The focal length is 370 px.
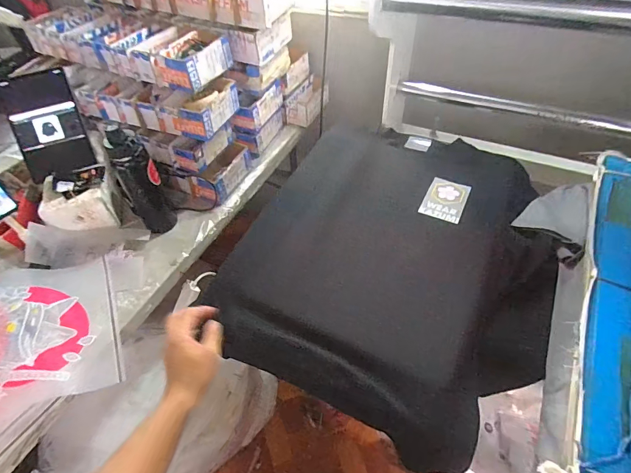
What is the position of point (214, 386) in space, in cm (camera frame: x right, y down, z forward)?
(-24.8, 36.6, 88.5)

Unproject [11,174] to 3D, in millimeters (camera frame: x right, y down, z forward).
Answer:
(-878, -178, 1007)

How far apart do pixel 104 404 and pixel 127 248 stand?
1.404 feet

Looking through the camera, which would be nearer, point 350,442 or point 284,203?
point 284,203

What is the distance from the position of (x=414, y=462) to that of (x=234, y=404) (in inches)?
22.81

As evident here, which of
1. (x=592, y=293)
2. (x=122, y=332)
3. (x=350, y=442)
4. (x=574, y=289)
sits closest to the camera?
(x=592, y=293)

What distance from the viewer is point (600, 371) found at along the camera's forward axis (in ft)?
1.587

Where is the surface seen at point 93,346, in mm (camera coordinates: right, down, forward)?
(-440, 217, 703)

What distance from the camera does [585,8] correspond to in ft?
2.185

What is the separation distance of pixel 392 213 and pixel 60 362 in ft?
2.275

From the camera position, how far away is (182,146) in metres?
0.896

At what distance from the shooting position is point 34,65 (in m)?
1.059

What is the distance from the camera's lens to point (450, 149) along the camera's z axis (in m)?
0.855

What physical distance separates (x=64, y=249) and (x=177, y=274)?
11.15 inches

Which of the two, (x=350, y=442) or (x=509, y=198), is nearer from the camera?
(x=509, y=198)

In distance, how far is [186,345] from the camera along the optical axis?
481mm

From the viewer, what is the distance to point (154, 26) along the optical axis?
94.8 cm

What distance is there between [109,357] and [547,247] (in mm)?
843

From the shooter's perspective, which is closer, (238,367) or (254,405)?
(238,367)

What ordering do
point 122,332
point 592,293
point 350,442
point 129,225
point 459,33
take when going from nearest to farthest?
1. point 592,293
2. point 122,332
3. point 129,225
4. point 459,33
5. point 350,442

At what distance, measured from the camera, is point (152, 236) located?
0.873 m

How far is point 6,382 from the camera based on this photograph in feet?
2.036

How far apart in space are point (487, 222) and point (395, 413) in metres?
0.387
